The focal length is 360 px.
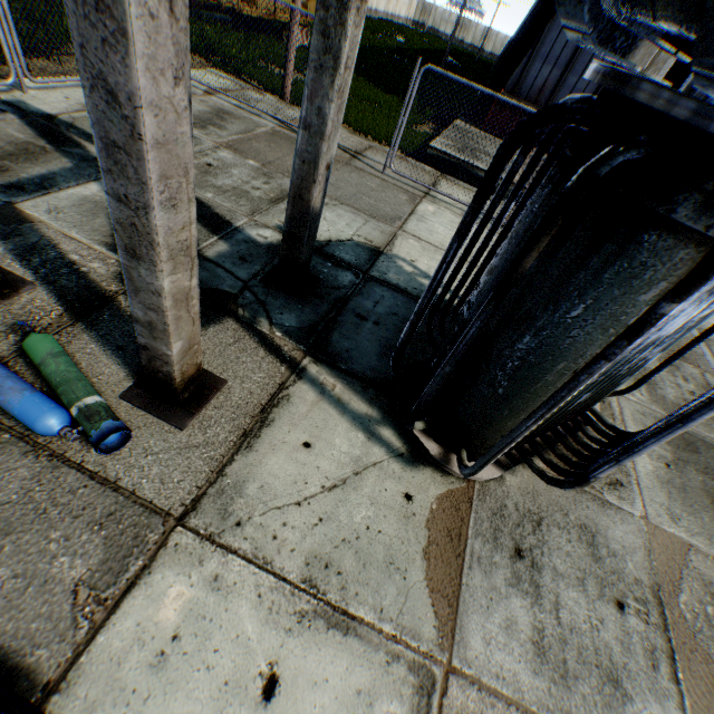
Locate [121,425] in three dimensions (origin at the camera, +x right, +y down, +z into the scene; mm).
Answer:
(-1763, 513, 2668)

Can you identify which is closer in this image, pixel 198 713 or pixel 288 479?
pixel 198 713

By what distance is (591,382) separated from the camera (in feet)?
8.88

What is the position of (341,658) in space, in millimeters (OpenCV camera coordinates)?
(-96, 1930, 2283)

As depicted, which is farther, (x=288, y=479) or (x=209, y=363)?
(x=209, y=363)

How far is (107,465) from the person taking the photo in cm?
265

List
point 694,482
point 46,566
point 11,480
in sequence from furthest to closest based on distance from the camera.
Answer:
point 694,482 > point 11,480 > point 46,566

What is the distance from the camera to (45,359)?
2.83m

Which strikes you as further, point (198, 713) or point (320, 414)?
point (320, 414)

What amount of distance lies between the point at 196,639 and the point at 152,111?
284 cm

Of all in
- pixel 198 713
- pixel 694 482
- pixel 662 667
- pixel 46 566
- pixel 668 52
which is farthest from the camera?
pixel 694 482

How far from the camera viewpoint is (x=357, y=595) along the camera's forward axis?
8.34 ft

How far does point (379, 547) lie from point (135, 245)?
8.80ft

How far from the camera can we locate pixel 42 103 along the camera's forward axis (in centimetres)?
610

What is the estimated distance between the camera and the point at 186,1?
57.8 inches

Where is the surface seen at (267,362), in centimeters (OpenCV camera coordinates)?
(-94, 5, 372)

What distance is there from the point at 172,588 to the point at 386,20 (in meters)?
69.1

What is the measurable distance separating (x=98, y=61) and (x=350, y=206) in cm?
567

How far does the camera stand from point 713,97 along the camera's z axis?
4.08ft

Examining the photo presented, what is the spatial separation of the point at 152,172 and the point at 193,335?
1.29 meters

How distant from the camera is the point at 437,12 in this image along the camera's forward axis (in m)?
59.3

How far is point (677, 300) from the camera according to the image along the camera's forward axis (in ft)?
5.25

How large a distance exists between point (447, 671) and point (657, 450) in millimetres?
3979
